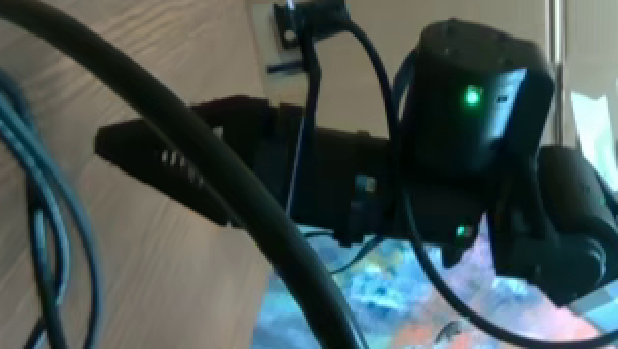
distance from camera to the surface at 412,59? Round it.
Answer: Around 34 cm.
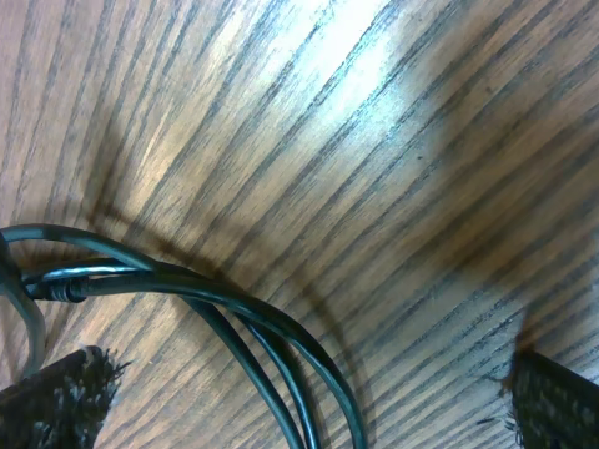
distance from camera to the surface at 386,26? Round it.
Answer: Around 8 cm.
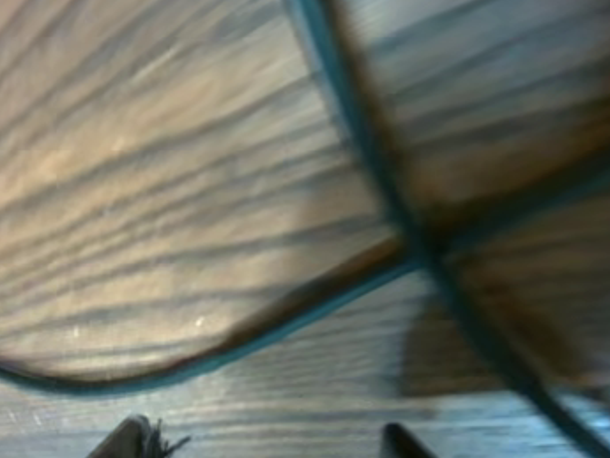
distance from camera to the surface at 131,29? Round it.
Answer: Around 10 cm.
